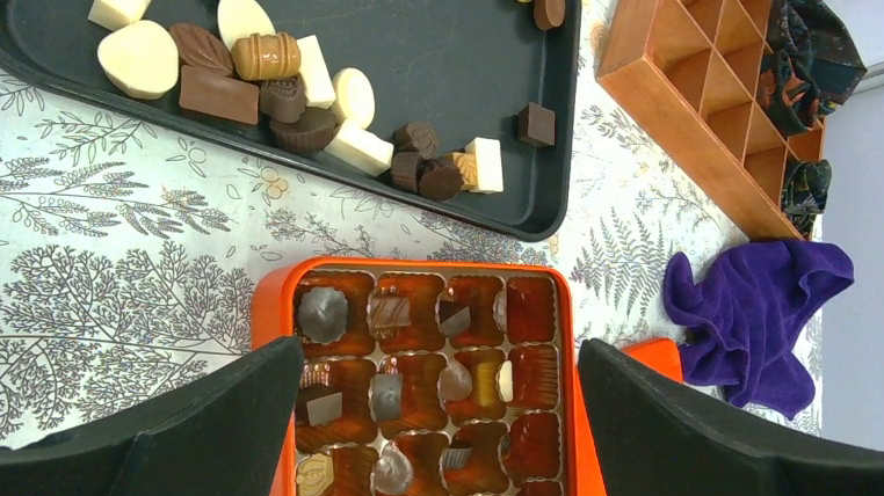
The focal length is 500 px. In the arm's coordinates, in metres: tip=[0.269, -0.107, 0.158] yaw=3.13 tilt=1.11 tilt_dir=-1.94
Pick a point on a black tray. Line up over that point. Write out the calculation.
Black tray: pixel (463, 70)
Where the gripper would land: (286, 344)
Gap right in the image ≈ 0.116 m
Gap up in the image ≈ 0.195 m
Image right, in the arm's axes = (cos(yaw), sin(yaw)) = (cos(3.13), sin(3.13)) = (-1.000, 0.012)
Image up, in the arm's axes = (-sin(yaw), cos(yaw)) = (-0.012, -1.000)
Move = gap right × image right + gap up × image up = 0.116 × (-1.000, 0.012) + 0.195 × (-0.012, -1.000) = (-0.118, -0.194) m
Target = tip + move = (0.269, -0.107) + (-0.118, -0.194) = (0.151, -0.301) m
Distance to move = √((-0.118)² + (-0.194)²) = 0.227 m
Lined up before the move (within 0.02 m)? 0.227 ≥ 0.02, so no
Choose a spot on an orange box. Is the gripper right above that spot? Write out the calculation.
Orange box: pixel (274, 301)
Where the gripper would land: (286, 344)
Gap right in the image ≈ -0.019 m
Gap up in the image ≈ 0.020 m
Image right, in the arm's axes = (cos(yaw), sin(yaw)) = (cos(3.13), sin(3.13)) = (-1.000, 0.012)
Image up, in the arm's axes = (-sin(yaw), cos(yaw)) = (-0.012, -1.000)
Move = gap right × image right + gap up × image up = -0.019 × (-1.000, 0.012) + 0.020 × (-0.012, -1.000) = (0.019, -0.020) m
Target = tip + move = (0.269, -0.107) + (0.019, -0.020) = (0.288, -0.127) m
Distance to move = √(0.019² + (-0.020)²) = 0.028 m
Lined up (within 0.02 m)? 0.028 ≥ 0.02, so no
